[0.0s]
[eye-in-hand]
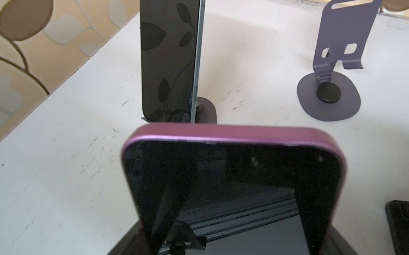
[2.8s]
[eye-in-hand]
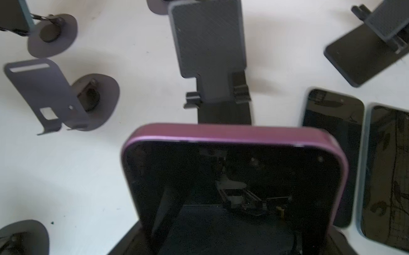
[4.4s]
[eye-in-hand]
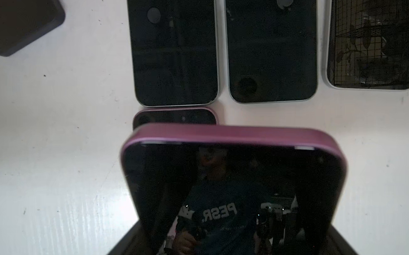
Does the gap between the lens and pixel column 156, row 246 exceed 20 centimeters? no
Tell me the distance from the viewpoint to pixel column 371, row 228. ~16.8 centimeters
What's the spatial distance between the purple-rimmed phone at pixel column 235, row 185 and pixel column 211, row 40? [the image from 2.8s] ~16.2 centimeters
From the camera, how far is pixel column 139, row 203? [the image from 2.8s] ~8.2 centimeters
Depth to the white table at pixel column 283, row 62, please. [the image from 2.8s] ~28.6 centimeters
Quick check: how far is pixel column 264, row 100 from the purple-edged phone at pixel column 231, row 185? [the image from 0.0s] ~25.2 centimeters
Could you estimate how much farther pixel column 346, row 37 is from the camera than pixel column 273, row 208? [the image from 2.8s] ~19.7 centimeters
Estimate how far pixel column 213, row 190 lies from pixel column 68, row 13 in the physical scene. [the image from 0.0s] ~51.8 centimeters
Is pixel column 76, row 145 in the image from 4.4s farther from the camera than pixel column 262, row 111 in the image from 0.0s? no
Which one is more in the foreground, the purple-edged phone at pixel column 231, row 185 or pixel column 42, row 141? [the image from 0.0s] the purple-edged phone at pixel column 231, row 185
